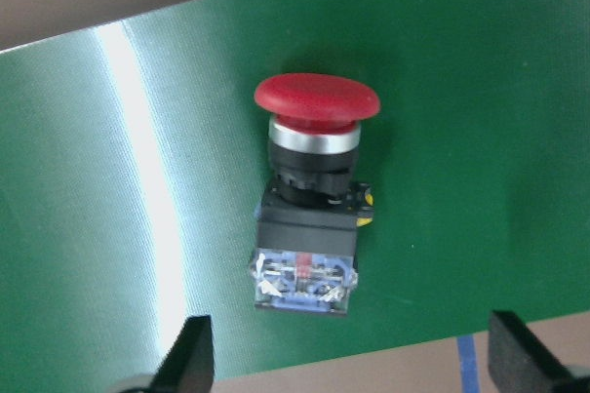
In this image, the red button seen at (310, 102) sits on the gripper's left.
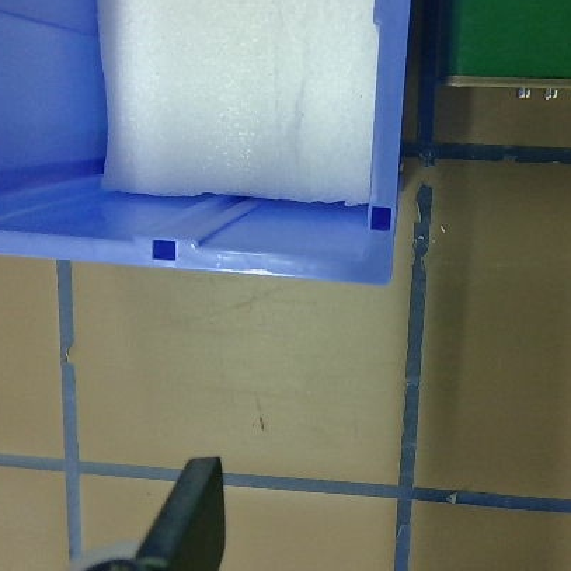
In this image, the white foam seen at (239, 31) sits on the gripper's left.
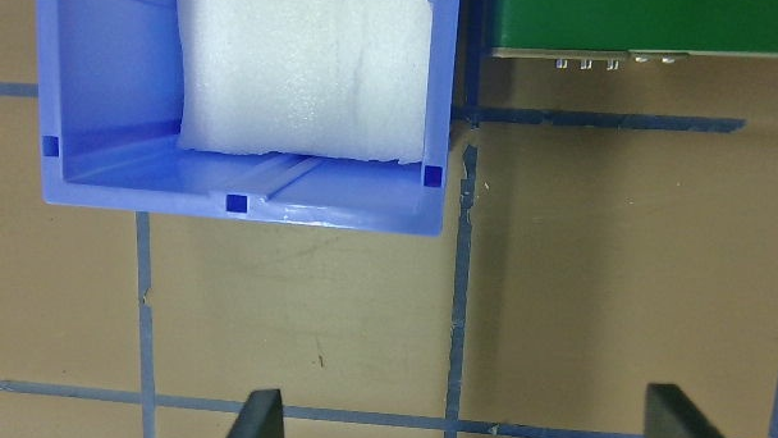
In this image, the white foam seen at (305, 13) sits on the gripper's left.
